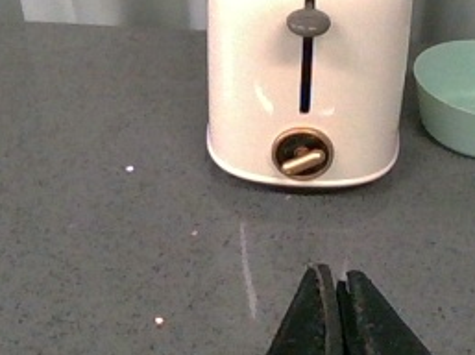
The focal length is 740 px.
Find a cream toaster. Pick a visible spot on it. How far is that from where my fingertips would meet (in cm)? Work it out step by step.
Where the fingertips would meet: pixel (328, 295), depth ≈ 10.2 cm
Cream toaster: pixel (311, 13), depth ≈ 40.8 cm
Ahead = object depth − fingertip depth = 40.8 − 10.2 = 30.6 cm
Right of the fingertips ≈ 1.7 cm
Down from the fingertips ≈ -9.1 cm
Straight-line distance = √(ahead² + right² + down²) = √(30.6² + 1.7² + (-9.1)²) = 32.0 cm
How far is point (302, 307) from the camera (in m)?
0.088
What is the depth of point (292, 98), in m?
0.455
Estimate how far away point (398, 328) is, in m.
0.085
